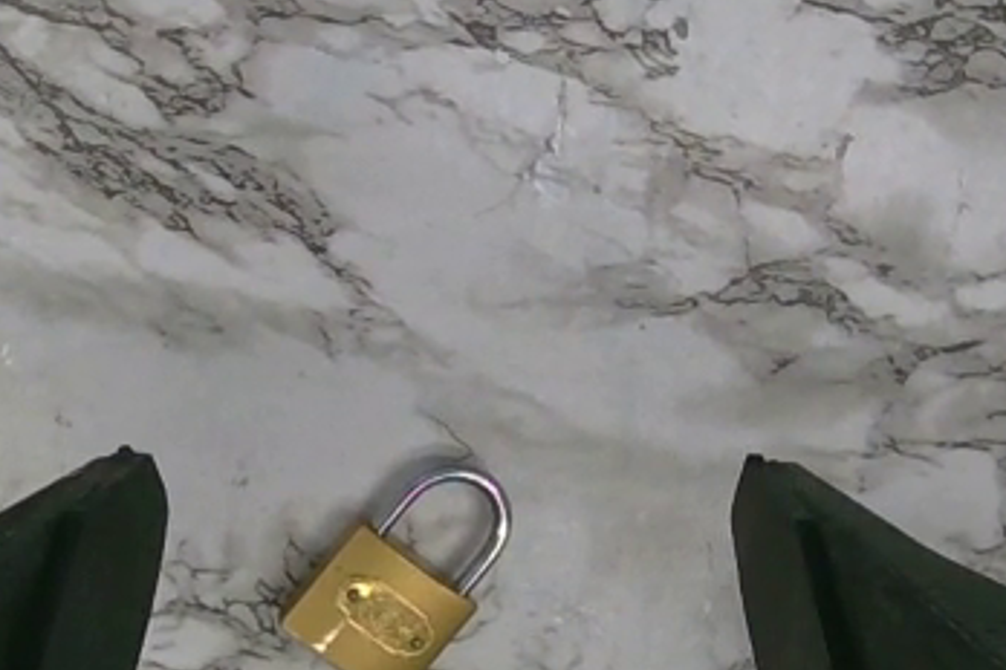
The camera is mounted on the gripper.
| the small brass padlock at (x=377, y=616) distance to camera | 0.265 m |
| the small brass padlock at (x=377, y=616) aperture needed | 0.036 m |
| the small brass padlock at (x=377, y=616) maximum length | 0.058 m |
